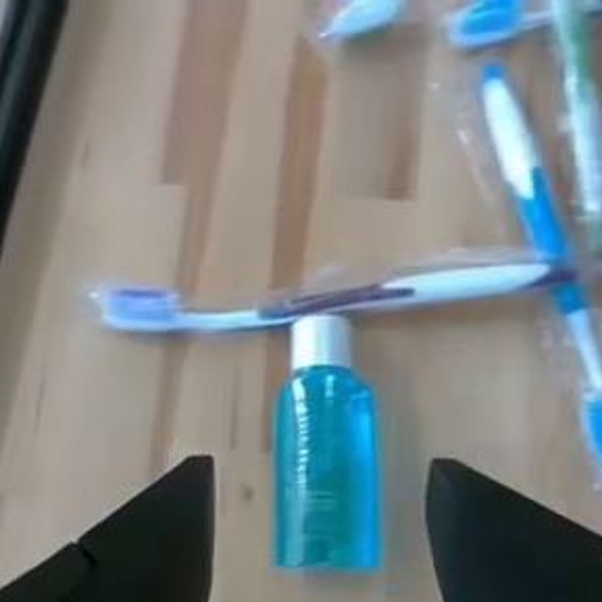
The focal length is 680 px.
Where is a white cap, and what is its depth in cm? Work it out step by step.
Location: (319, 332)
Opposite edges: (289, 343), (348, 341)
Size in pixels = √((348 - 289)² + (343 - 341)²) = 59 px
Real size ≈ 2.2 cm
Depth = focal length · real size / size in pixels = 680 · 2.2 / 59 = 25.4 cm
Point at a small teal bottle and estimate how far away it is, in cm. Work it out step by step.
Location: (330, 534)
Opposite edges: (322, 315), (328, 567)
Size in pixels = √((328 - 322)² + (567 - 315)²) = 252 px
Real size ≈ 9.1 cm
Depth = focal length · real size / size in pixels = 680 · 9.1 / 252 = 24.6 cm
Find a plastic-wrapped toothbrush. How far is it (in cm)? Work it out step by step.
Location: (138, 309)
Opposite edges: (100, 313), (571, 279)
Size in pixels = √((571 - 100)² + (313 - 279)²) = 472 px
Real size ≈ 18.5 cm
Depth = focal length · real size / size in pixels = 680 · 18.5 / 472 = 26.7 cm
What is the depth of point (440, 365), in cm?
25.6
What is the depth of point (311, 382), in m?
0.244
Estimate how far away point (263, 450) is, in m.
0.258
